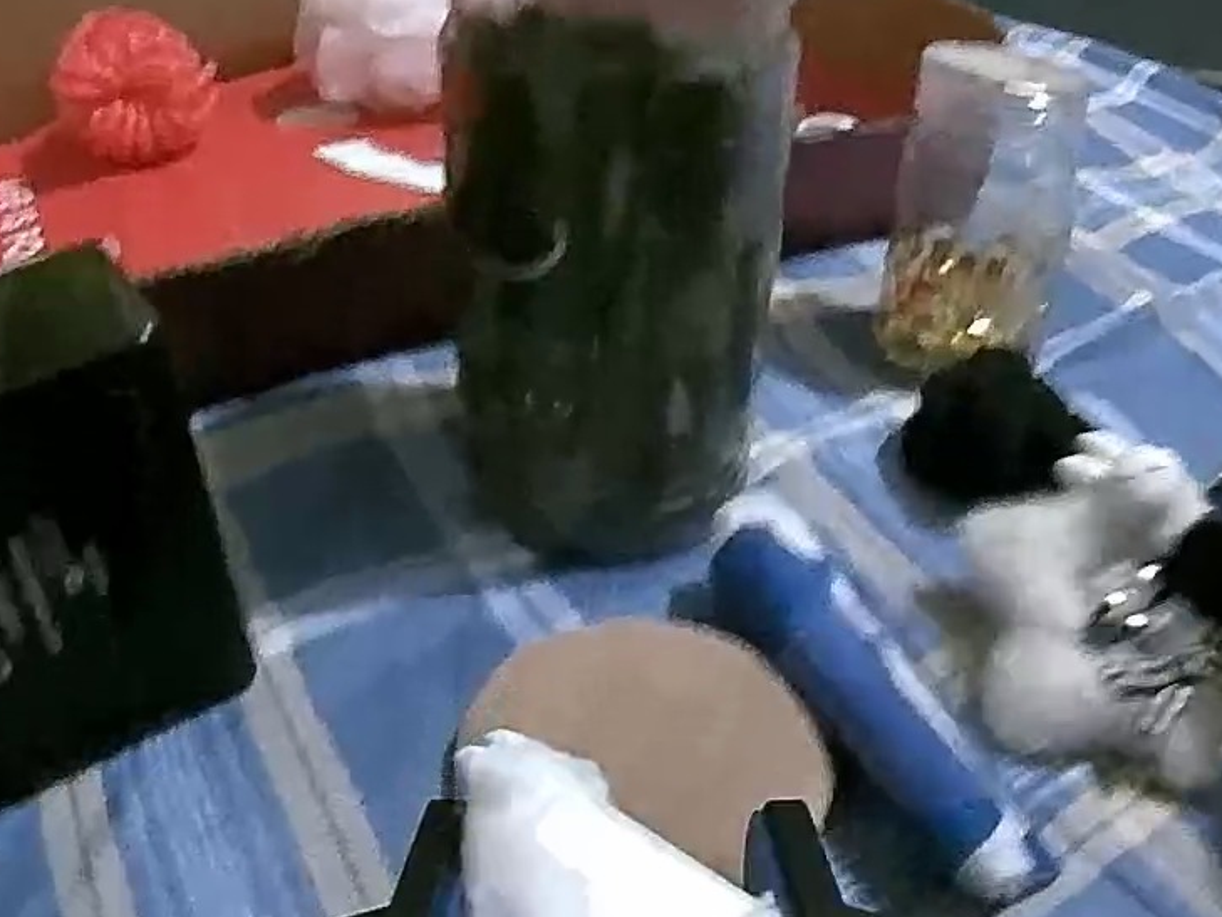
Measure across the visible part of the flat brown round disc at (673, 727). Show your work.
Real span ≈ 5.3 cm
Edge pixels: (519, 648), (827, 807)
Span in pixels = √((827 − 519)² + (807 − 648)²) = 347 px
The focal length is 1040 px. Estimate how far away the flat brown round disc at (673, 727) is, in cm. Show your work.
Distance from the camera = focal length × real span ÷ span in pixels = 1040 × 5.3 ÷ 347 = 15.9 cm
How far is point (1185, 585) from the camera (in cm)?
15.8
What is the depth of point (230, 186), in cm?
30.1
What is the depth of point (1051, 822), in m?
0.150
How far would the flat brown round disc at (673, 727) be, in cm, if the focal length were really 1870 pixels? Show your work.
Distance from the camera = focal length × real span ÷ span in pixels = 1870 × 5.3 ÷ 347 = 28.6 cm
